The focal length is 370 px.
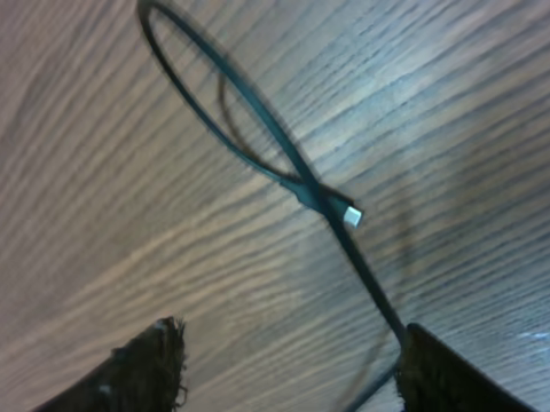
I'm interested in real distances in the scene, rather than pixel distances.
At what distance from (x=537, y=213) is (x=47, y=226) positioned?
276 millimetres

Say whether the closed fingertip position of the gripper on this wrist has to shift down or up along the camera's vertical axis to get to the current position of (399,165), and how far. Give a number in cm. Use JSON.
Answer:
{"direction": "up", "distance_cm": 5.2}

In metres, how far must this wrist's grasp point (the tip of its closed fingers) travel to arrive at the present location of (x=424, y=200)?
0.094

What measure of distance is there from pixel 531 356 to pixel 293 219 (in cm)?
12.2

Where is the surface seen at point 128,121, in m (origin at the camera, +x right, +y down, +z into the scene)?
(-0.080, -0.046, 0.208)

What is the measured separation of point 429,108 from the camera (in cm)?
14.9

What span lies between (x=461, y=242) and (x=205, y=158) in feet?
0.423

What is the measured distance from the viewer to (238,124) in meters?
0.183

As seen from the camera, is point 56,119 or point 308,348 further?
point 56,119

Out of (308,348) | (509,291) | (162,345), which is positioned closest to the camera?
(162,345)

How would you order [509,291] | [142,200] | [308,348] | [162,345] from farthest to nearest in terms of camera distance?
[142,200], [308,348], [509,291], [162,345]

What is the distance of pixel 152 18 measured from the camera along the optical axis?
0.189 meters

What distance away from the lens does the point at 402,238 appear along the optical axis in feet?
0.542

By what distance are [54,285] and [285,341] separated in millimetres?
168

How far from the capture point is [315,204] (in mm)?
177

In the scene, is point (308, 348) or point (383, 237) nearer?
point (383, 237)

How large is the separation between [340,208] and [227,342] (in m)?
0.106

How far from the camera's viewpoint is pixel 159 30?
7.44 inches

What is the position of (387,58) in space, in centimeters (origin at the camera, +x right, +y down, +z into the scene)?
(4.7, -6.1, 15.1)

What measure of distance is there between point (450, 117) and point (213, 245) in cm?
13.3

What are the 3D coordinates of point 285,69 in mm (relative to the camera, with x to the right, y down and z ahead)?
(5, -62, 169)

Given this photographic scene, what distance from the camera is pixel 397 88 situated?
0.501 ft

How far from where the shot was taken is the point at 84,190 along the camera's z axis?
0.232 metres

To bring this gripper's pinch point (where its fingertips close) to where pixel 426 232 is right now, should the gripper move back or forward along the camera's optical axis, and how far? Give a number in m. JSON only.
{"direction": "forward", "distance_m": 0.066}

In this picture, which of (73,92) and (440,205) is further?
(73,92)

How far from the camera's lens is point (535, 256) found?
0.479ft

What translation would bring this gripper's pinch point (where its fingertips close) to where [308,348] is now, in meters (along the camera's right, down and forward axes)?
(0.013, 0.041, 0.101)
